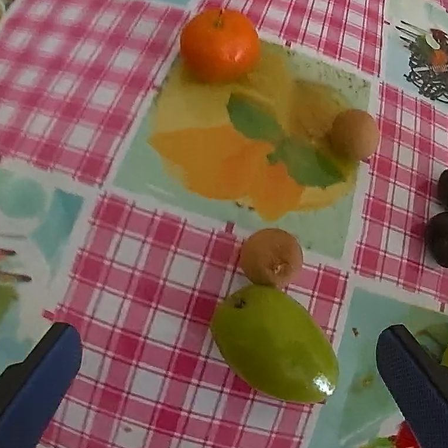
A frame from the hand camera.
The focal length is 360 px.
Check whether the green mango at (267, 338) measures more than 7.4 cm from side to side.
No
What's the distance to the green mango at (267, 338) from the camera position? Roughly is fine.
Roughly 12 cm from the viewpoint.
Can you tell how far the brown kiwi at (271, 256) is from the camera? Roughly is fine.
Depth: 14 cm.
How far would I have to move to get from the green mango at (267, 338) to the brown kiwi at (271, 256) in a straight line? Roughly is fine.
It comes to 3 cm.
